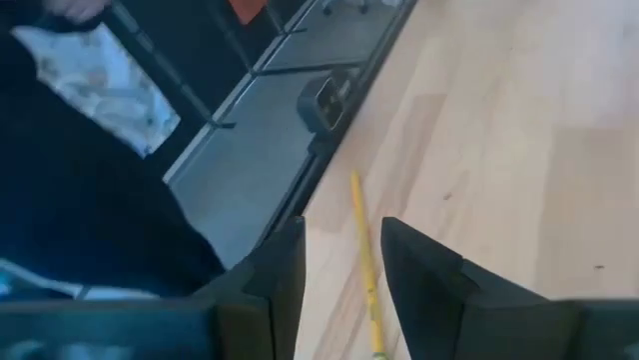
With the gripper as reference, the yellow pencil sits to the right.
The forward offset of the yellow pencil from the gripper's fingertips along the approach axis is 109 mm.
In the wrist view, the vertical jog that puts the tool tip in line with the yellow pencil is 87 mm down.
